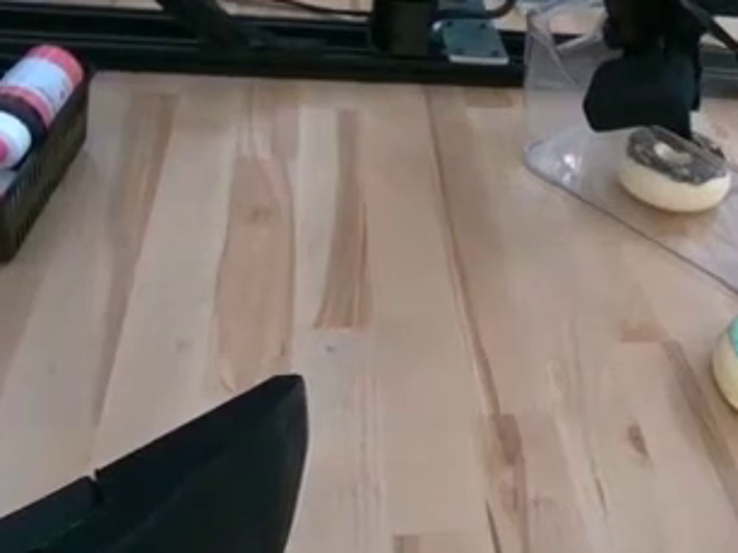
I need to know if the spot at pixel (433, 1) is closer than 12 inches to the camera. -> no
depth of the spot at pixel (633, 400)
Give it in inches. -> 15.9 inches
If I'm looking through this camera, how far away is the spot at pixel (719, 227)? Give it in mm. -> 510 millimetres
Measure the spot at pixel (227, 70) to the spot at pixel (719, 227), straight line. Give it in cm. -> 39.7 centimetres
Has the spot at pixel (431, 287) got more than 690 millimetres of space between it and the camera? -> no
